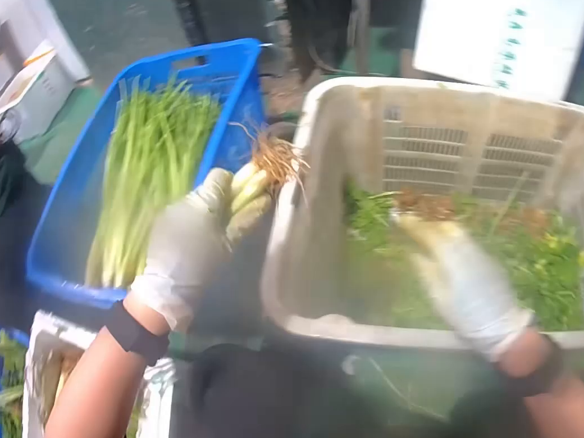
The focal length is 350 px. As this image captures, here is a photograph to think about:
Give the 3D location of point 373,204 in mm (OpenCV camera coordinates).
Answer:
(207, -38, 860)

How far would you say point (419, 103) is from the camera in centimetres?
62.2

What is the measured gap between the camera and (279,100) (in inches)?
46.79

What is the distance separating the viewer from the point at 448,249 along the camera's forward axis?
10.99 inches

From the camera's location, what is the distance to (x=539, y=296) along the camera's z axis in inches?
23.46

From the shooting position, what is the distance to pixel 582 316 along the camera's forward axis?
0.555 metres

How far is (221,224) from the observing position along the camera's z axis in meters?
0.284

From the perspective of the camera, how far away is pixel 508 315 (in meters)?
0.243

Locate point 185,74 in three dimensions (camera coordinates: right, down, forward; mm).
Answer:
(-286, -358, 793)

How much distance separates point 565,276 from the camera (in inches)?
23.34

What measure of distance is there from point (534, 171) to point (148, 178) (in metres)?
0.875

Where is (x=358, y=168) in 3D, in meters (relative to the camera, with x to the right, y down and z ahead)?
(0.152, -0.119, 0.793)

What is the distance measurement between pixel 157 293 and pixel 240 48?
655 millimetres

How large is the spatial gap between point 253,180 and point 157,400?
358 mm

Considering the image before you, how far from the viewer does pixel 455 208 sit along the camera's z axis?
2.740ft
